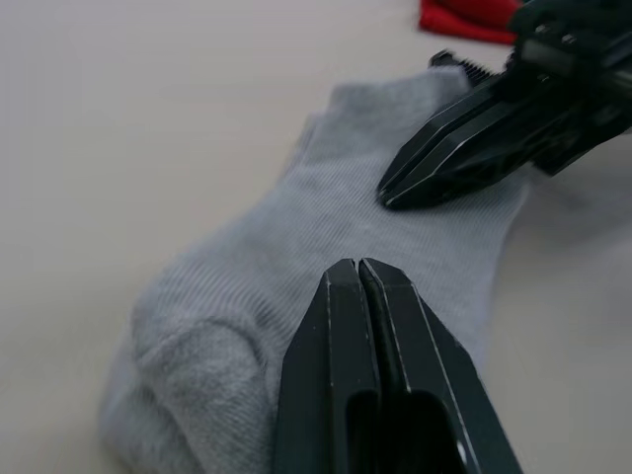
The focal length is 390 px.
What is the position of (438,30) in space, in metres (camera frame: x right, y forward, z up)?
(0.100, 0.313, 0.168)

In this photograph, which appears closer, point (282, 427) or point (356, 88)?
point (282, 427)

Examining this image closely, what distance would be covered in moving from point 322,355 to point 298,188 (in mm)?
85

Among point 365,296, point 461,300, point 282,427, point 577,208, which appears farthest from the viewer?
point 577,208

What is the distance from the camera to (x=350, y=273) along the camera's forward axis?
0.080 metres

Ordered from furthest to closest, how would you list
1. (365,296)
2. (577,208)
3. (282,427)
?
(577,208), (365,296), (282,427)

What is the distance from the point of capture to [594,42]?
0.131 meters

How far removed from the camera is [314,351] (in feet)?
0.204

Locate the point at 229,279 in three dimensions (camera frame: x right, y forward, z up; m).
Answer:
(-0.020, 0.092, -0.010)

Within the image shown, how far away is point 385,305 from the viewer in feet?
0.229

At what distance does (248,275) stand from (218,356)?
0.103 ft

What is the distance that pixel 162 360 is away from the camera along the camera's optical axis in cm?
6.9

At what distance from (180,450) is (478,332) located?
82 millimetres

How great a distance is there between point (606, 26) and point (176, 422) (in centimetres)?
17.6

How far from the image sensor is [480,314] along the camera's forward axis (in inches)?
4.41

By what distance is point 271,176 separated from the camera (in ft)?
0.503

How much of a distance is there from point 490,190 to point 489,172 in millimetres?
12

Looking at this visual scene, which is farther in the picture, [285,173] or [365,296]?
[285,173]

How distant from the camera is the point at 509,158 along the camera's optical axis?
0.144 metres

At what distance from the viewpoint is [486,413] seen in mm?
55

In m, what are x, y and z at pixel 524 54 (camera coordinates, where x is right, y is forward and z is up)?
(0.080, 0.147, 0.070)

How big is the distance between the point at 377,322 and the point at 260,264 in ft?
0.146

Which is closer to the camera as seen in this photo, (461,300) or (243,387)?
(243,387)
